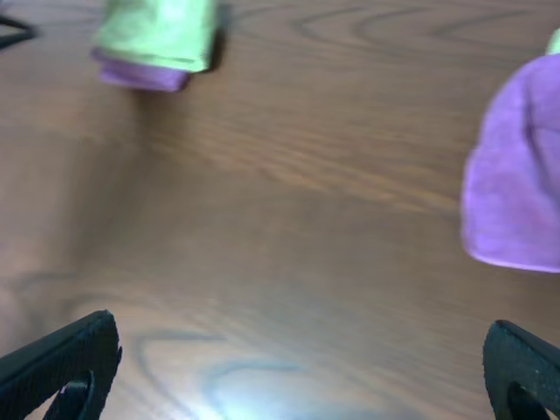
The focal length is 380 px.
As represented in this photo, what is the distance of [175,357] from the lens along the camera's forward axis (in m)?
0.395

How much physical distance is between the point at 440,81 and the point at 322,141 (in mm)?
153

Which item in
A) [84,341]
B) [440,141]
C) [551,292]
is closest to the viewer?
[84,341]

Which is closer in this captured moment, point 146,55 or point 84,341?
point 84,341

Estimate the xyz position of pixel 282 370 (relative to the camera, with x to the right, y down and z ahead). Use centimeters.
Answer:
(0.3, 15.1, 35.6)

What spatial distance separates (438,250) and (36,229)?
512 millimetres

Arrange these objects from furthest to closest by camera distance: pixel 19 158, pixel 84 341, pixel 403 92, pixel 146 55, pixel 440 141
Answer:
pixel 19 158, pixel 146 55, pixel 403 92, pixel 440 141, pixel 84 341

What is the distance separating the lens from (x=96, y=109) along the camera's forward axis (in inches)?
23.44

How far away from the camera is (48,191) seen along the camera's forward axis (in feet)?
1.809

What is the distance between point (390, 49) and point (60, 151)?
495 mm

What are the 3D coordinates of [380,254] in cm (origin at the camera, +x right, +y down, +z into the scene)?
(10.0, 4.4, 37.0)

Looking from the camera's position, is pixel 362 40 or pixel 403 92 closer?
pixel 403 92

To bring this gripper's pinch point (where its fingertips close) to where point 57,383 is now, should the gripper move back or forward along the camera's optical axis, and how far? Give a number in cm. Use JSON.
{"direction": "back", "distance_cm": 1.9}

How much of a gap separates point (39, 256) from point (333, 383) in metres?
0.411

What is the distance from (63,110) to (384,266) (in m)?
0.560

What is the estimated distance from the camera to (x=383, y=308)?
34.9cm

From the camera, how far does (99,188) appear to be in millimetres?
523

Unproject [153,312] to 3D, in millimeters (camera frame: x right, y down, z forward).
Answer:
(-138, 112, 423)

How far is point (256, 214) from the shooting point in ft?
1.419

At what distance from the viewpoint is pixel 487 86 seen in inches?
16.03

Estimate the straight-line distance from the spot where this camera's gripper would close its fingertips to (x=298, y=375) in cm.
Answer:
28.2

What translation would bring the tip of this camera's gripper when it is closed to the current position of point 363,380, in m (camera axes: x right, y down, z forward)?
(0.070, 0.117, 0.236)

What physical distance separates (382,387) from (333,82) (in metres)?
0.352

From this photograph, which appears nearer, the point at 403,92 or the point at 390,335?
the point at 390,335

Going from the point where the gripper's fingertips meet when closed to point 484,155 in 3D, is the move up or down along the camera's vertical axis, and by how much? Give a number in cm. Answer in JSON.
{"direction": "up", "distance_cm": 8.8}

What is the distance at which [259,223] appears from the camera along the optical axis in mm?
426

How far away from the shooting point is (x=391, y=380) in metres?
0.324
